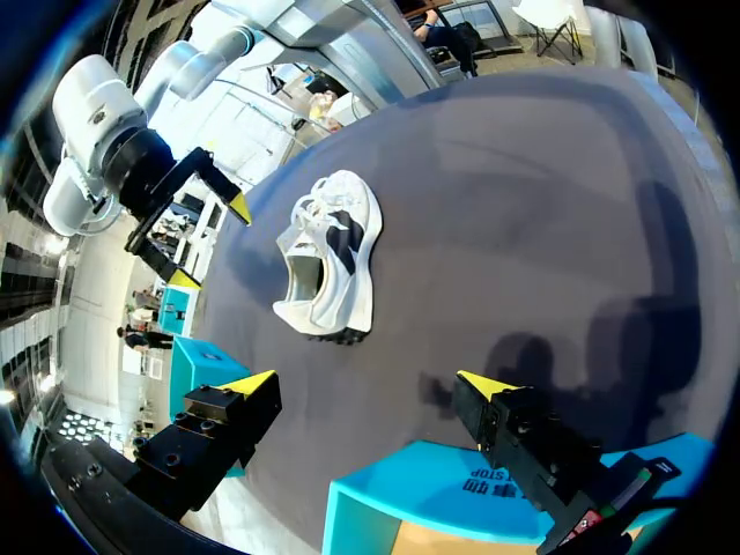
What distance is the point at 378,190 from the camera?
0.40 meters

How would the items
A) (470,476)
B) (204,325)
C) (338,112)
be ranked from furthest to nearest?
(338,112)
(204,325)
(470,476)

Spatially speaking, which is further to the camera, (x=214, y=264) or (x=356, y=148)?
(x=214, y=264)

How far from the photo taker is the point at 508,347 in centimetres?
21.6

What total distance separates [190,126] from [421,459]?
4.48 meters

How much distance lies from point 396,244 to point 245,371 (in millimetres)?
427

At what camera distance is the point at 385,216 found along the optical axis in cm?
37.2

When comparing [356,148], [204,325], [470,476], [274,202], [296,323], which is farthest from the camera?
[204,325]

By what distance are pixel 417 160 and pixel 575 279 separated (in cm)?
30.1

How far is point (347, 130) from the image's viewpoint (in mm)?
549

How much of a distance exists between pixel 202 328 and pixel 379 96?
1.10 m

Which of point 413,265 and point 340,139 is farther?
point 340,139

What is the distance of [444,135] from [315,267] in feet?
1.01

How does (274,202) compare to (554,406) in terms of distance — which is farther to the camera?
(274,202)

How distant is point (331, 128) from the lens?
219.3 cm

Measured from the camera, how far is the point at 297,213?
326 mm

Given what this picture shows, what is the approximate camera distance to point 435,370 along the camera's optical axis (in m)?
0.26

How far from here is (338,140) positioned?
0.56 metres

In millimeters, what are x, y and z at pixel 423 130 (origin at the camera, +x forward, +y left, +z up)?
(381, -103, 283)

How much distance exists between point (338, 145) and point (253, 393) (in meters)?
0.61

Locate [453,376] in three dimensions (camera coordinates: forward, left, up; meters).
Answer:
(0.242, -0.093, -0.102)

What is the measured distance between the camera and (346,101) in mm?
1892

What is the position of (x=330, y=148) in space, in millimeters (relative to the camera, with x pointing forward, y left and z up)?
(566, 99, 352)
